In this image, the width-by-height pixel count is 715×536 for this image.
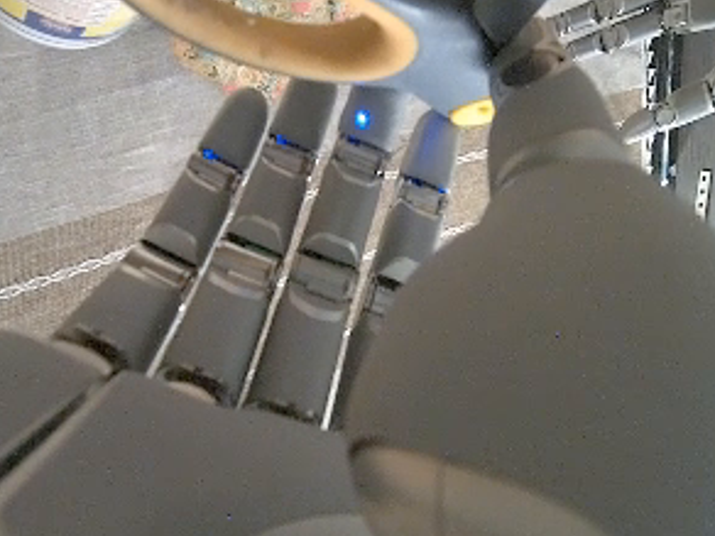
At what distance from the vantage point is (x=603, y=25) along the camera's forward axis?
407 mm

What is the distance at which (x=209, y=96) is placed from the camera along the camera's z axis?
0.728m

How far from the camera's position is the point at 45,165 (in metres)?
0.653

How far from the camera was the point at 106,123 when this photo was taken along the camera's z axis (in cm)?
67.7

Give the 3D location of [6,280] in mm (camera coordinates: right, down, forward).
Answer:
(-421, 14, 655)

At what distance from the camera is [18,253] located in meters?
0.656

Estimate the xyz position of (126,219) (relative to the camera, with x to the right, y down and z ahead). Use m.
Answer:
(-0.299, -0.058, 0.708)

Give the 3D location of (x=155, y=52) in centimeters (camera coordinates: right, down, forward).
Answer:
(-25.2, -24.8, 68.7)

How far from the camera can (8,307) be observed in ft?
2.169

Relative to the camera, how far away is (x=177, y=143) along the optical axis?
2.365 ft

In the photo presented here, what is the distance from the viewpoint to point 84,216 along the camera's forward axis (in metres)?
0.684

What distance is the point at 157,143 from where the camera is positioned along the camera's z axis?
70.9cm
